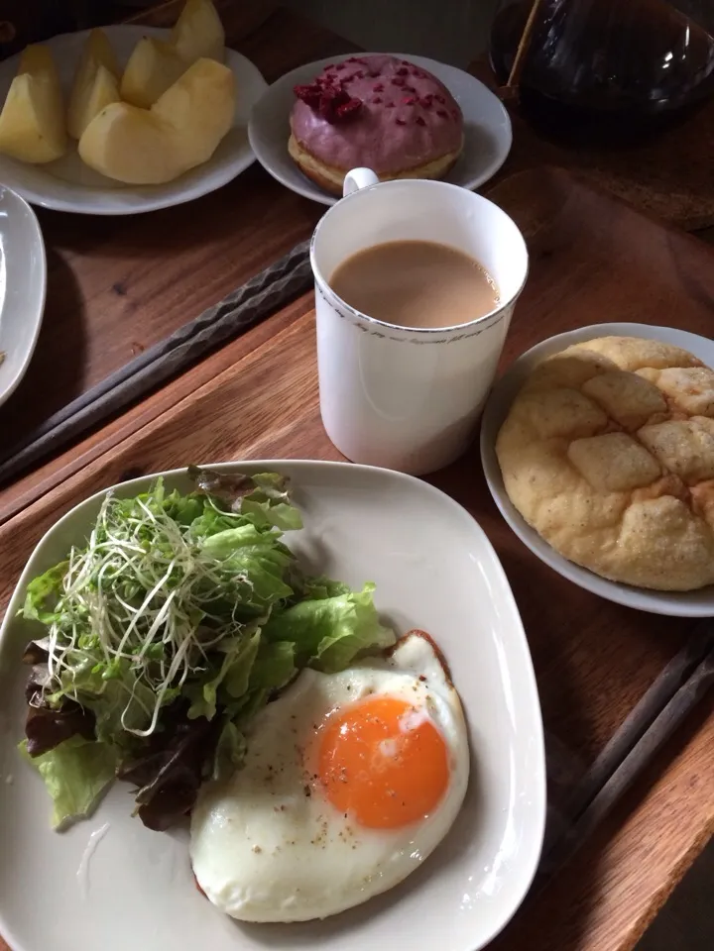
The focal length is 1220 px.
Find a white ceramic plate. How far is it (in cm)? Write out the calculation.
Pixel: (456, 80)
Endpoints: (248, 130), (510, 126)
Size in pixels = √((510 − 248)² + (130 − 126)²) = 262 px
Actual size ≈ 13.3 cm
Distance from the camera = focal length × actual size ÷ size in pixels = 1220 × 13.3 ÷ 262 = 61.9 cm
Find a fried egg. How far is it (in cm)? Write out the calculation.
Pixel: (335, 791)
Endpoints: (218, 905), (448, 680)
Size in pixels = √((448 − 218)² + (905 − 680)²) = 322 px
Actual size ≈ 11.2 cm
Distance from the camera = focal length × actual size ÷ size in pixels = 1220 × 11.2 ÷ 322 = 42.4 cm
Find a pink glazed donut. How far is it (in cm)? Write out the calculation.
Pixel: (375, 123)
Endpoints: (292, 125), (462, 119)
Size in pixels = √((462 − 292)² + (125 − 119)²) = 170 px
Actual size ≈ 8.1 cm
Distance from the camera = focal length × actual size ÷ size in pixels = 1220 × 8.1 ÷ 170 = 58.1 cm
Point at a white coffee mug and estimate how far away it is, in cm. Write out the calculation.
Pixel: (400, 362)
Endpoints: (397, 469), (423, 180)
Size in pixels = √((423 − 397)² + (469 − 180)²) = 290 px
Actual size ≈ 11.1 cm
Distance from the camera = focal length × actual size ÷ size in pixels = 1220 × 11.1 ÷ 290 = 46.7 cm
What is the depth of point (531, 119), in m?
0.63
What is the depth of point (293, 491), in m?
0.48
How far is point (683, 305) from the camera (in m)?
0.56
